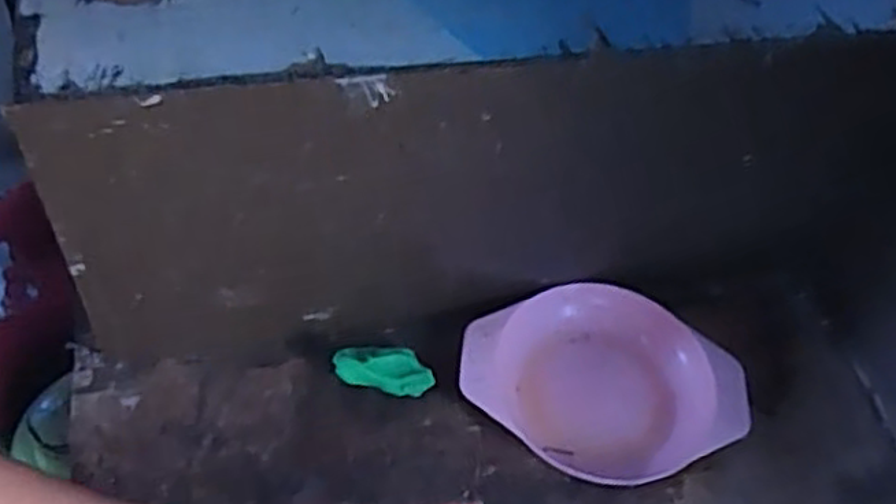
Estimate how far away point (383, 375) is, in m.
0.574
